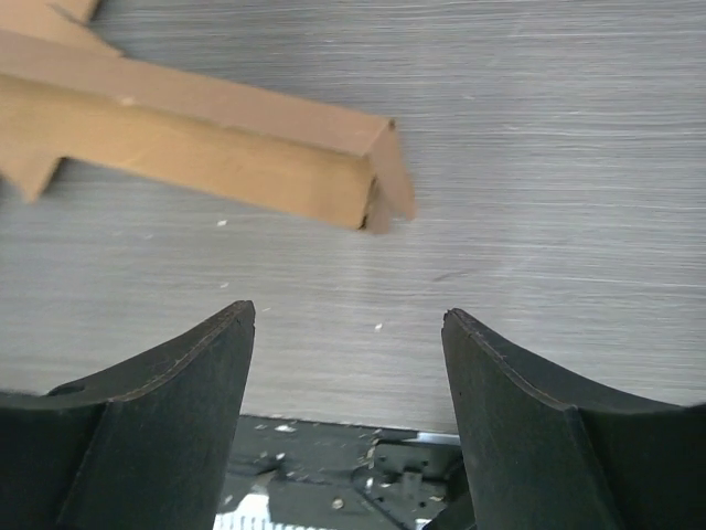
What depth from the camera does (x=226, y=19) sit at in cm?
42.3

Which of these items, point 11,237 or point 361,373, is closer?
point 361,373

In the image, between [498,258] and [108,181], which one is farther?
[108,181]

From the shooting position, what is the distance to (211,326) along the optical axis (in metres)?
0.121

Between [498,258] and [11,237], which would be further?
[11,237]

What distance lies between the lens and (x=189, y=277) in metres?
0.433

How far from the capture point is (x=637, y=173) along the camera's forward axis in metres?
0.386

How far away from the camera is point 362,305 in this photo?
1.364ft

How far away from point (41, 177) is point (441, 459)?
47.5 centimetres

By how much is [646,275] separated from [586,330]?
2.88 inches

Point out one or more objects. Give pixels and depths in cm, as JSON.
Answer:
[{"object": "box", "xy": [222, 145], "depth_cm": 22.9}]

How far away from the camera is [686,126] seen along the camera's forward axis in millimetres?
381

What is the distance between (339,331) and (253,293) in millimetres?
93

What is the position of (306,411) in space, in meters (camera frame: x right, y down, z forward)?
(-0.048, 0.144, 0.424)

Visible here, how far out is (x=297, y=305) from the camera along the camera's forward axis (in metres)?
0.422

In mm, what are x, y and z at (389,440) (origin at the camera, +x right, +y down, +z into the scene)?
(34, 169, 416)

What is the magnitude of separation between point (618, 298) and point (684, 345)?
0.071 m

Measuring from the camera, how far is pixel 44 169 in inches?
16.59
